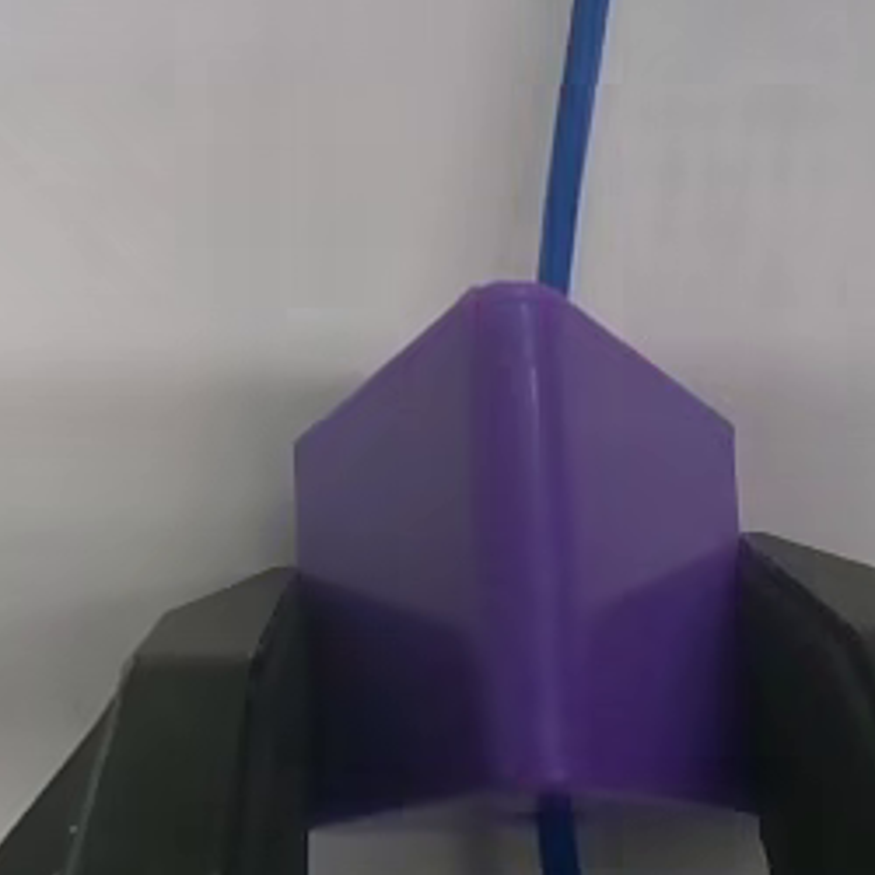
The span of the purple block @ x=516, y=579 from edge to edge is 3.0 centimetres.
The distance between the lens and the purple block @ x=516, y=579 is 7.7 centimetres.
